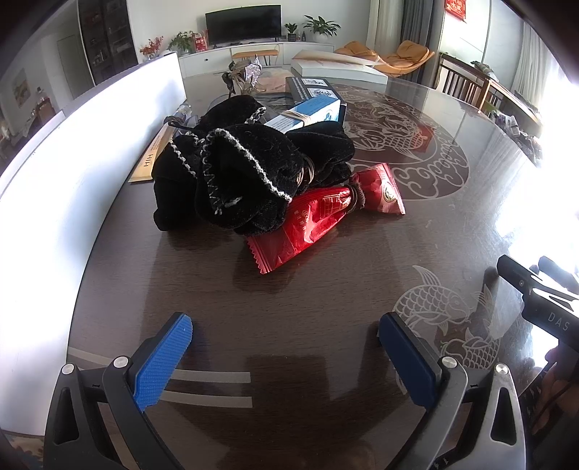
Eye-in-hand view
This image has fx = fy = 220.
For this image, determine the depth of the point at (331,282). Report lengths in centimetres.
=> 13.0 centimetres.
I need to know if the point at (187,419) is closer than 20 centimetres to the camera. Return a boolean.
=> True
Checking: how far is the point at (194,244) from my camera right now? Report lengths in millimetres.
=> 145 millimetres.
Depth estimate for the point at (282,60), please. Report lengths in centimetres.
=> 190.6 centimetres.
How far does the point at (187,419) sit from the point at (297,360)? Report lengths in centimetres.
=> 7.1 centimetres.
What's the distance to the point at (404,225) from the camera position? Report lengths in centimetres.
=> 15.2 centimetres.
